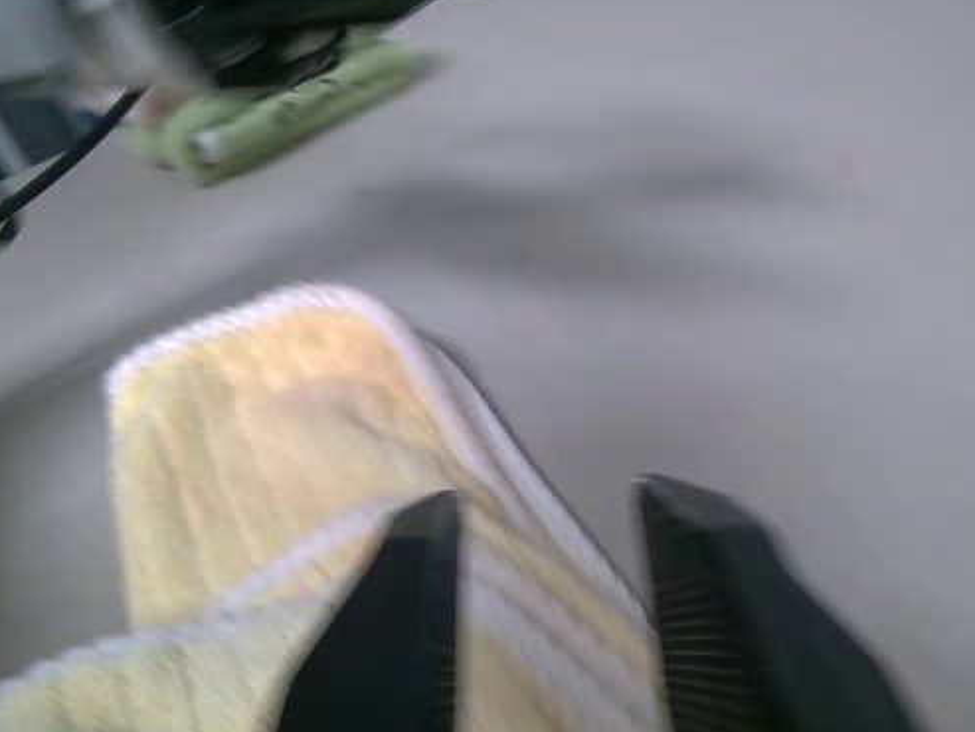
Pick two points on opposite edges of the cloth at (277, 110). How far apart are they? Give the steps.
Actual size ≈ 18.1 cm
Opposite edges: (151, 161), (419, 53)
Size in the image = √((419 - 151)² + (161 - 53)²) = 289 px
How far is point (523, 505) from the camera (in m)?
0.198
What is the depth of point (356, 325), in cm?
26.8
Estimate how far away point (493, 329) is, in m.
0.277
